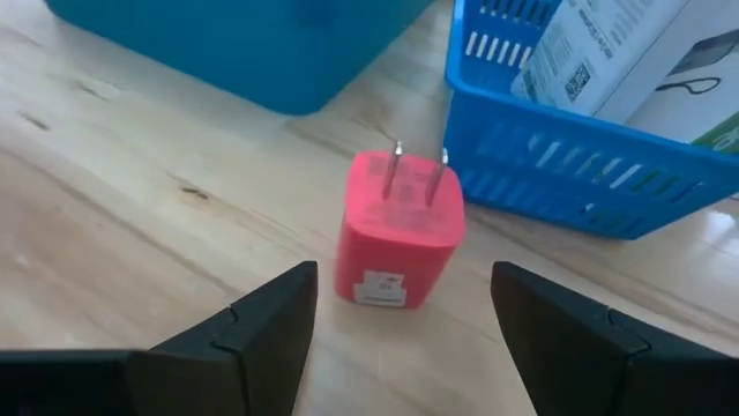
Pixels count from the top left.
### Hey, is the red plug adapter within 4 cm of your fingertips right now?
Yep

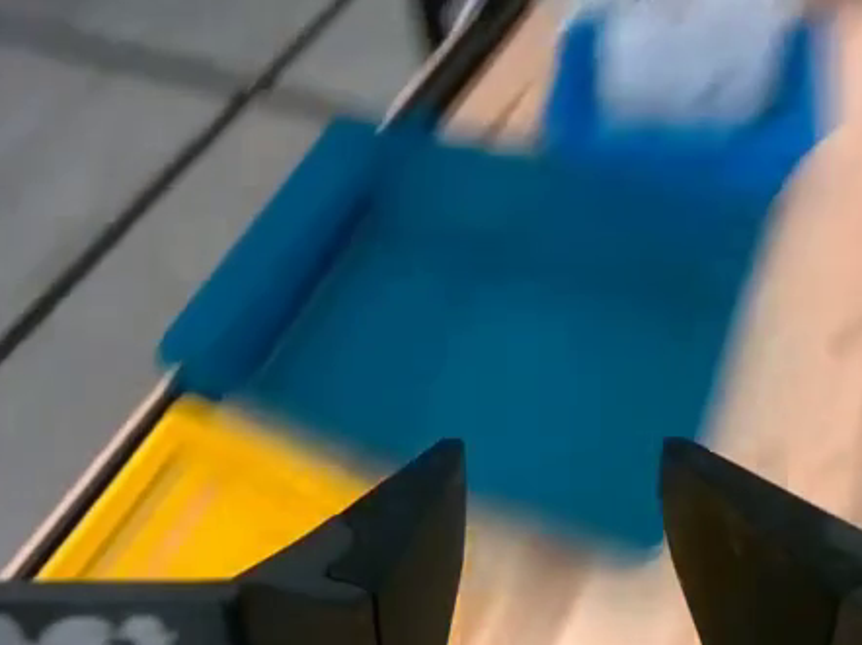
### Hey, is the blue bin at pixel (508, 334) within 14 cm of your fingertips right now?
Nope

